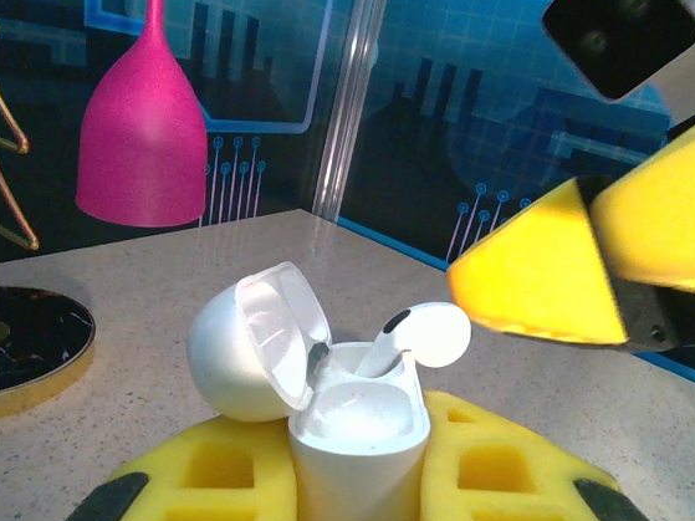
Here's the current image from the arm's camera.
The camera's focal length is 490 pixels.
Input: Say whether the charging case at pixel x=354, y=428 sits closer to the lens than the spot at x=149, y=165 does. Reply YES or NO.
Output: YES
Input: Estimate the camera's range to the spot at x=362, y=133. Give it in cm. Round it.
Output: About 86 centimetres from the camera.
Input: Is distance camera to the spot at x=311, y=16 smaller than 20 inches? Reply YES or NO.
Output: NO
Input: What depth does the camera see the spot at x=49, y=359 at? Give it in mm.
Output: That's 358 millimetres.
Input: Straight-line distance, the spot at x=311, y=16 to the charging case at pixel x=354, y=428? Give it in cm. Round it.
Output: Roughly 77 centimetres.
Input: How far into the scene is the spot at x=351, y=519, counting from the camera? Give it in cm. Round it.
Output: Depth: 7 centimetres.
